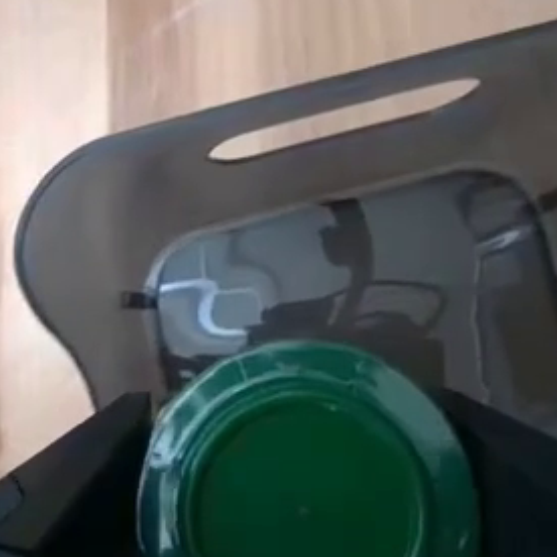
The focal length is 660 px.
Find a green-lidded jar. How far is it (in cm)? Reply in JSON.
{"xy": [309, 511], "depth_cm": 8.1}
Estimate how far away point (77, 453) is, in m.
0.08
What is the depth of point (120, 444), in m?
0.08
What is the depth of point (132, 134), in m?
0.20
